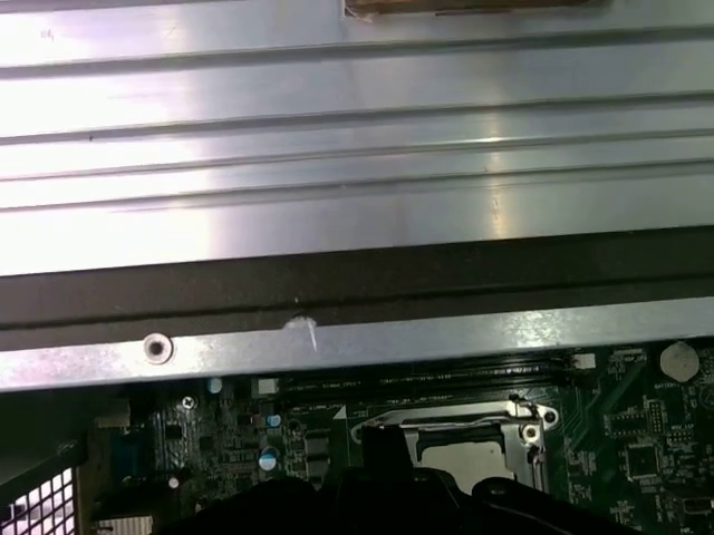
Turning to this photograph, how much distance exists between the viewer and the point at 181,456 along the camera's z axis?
0.694 ft

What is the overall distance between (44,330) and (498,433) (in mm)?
197

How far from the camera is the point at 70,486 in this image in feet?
0.564

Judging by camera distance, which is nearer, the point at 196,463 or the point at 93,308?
the point at 93,308

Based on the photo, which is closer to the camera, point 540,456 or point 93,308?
point 93,308

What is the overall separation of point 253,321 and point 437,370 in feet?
0.530

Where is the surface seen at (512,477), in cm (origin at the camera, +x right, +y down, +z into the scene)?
(7.5, 9.9, 21.2)

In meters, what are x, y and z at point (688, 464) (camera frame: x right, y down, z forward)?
(0.166, 0.096, 0.218)

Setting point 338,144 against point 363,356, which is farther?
point 338,144

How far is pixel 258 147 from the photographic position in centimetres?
22.5

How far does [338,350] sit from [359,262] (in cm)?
1.4

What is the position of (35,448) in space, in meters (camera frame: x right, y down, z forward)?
(-0.100, 0.055, 0.135)

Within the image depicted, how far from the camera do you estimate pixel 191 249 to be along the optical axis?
229 mm

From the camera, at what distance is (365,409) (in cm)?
21.5

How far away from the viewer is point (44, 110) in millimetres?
226

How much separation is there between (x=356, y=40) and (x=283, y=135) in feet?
0.203

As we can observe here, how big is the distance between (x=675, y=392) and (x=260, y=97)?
25.8cm

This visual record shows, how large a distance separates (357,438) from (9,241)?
0.676 feet

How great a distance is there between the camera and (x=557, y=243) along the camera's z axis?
0.071 metres

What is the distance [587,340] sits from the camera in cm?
7.2

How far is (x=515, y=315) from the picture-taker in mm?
71
